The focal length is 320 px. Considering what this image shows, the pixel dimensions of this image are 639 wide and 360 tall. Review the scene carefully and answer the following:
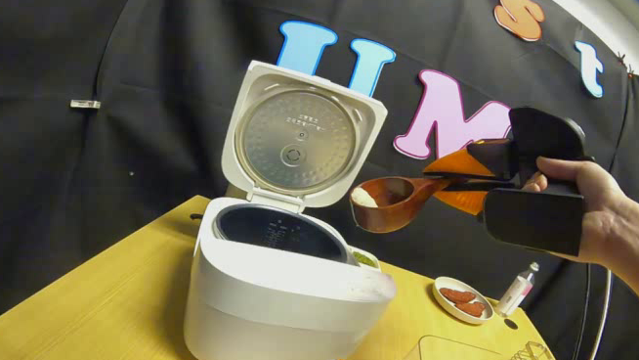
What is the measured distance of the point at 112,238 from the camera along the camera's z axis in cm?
82.8

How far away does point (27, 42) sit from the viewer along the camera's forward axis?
41.8 cm

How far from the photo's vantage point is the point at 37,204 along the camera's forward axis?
619 mm

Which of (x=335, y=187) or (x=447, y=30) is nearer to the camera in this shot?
(x=335, y=187)

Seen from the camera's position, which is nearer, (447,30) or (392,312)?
(392,312)

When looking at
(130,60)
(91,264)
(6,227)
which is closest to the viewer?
(91,264)

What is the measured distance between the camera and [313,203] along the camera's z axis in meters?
0.559

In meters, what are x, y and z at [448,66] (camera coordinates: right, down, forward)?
(0.405, -0.398, 0.836)

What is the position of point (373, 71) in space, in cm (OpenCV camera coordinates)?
(16.8, -35.5, 85.2)

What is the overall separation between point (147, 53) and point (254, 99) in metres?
0.583

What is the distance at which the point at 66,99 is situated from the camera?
2.064 feet

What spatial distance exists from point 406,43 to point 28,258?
4.455ft

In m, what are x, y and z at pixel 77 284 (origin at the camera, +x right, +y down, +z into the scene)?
(-0.351, 0.165, 0.332)

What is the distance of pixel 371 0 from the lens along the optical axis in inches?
31.93

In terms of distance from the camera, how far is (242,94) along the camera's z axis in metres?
0.457

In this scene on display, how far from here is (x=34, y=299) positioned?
0.839 feet

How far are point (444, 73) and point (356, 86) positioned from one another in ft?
0.917

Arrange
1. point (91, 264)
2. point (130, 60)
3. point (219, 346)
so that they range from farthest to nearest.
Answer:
1. point (130, 60)
2. point (91, 264)
3. point (219, 346)

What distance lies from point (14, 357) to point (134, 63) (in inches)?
35.47

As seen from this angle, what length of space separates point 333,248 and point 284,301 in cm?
22.0

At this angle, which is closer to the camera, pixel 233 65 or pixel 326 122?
pixel 326 122

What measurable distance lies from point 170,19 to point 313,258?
2.986 ft

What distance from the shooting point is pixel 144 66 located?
0.774 meters
